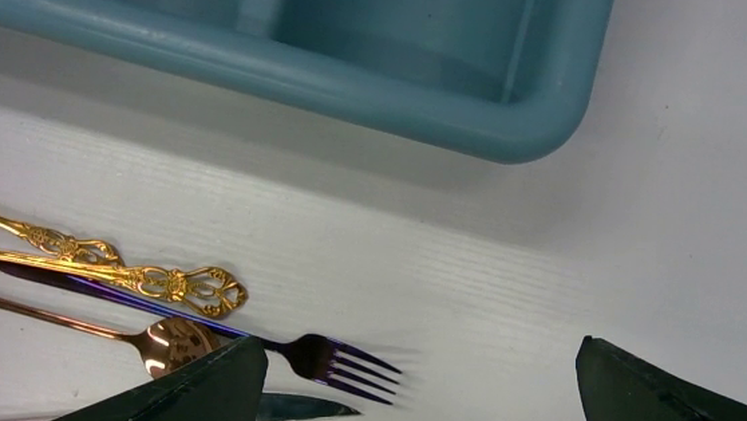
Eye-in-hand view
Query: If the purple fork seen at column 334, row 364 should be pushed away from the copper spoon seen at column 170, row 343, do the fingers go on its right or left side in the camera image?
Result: left
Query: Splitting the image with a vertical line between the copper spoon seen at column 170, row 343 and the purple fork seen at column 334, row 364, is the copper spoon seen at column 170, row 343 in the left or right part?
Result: left
